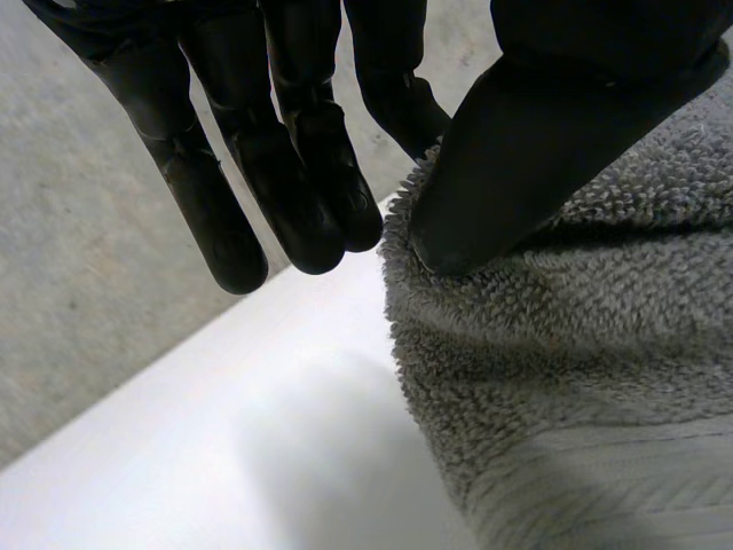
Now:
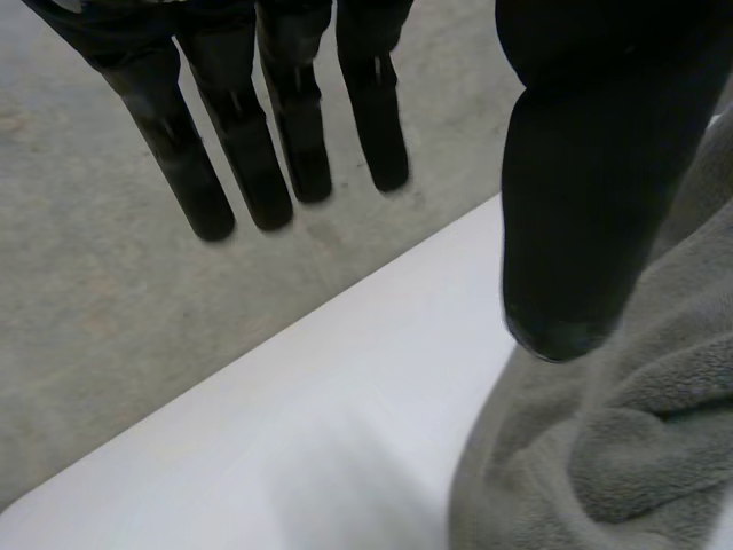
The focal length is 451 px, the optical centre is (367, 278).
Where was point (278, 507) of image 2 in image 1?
out of view
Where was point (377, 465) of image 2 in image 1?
[369, 495]
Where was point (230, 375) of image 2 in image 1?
[144, 383]
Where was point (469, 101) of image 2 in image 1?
[430, 22]
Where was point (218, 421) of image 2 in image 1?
[117, 449]
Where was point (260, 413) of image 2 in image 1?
[178, 429]
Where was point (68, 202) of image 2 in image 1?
out of view
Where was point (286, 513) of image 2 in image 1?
out of view
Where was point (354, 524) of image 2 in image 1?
out of view
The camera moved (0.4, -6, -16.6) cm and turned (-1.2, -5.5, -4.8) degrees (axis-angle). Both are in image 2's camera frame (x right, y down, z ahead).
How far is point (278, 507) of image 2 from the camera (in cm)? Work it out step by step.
Match in image 1: out of view, so can't triangulate
Depth ~ 38.2 cm
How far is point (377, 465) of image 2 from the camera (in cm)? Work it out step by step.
Match in image 1: (369, 495)
Lens distortion: small
With the camera's turn undone = (369, 495) rotated by (1.2, 5.5, 4.8) degrees = (394, 485)
Shift in y = 485 - 465 = 20 px
Pixels from centre = 485 - 278 = 207 px
Depth = (focal length * move down - pixels from centre * move ahead) / shift = (451 * (-6) - 207 * (-16.6)) / 20 = (-2706 - (-3436.2)) / 20 = 730.2 / 20 = 36.5 cm
